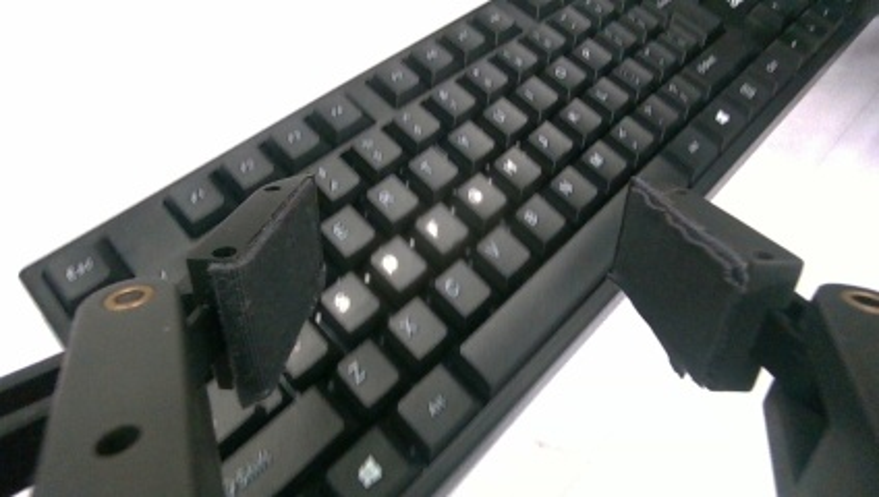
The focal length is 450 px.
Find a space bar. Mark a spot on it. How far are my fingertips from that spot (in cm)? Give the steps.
Where the fingertips would meet: pixel (459, 229), depth ≈ 10.8 cm
Space bar: pixel (502, 344), depth ≈ 13.4 cm
Ahead = object depth − fingertip depth = 13.4 − 10.8 = 2.6 cm
Right of the fingertips ≈ 1.4 cm
Down from the fingertips ≈ 3.3 cm
Total distance = √(ahead² + right² + down²) = √(2.6² + 1.4² + 3.3²) = 4.4 cm
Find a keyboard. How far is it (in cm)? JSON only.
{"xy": [473, 150], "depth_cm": 16.2}
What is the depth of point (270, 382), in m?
0.083
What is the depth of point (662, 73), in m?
0.193
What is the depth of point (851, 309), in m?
0.067
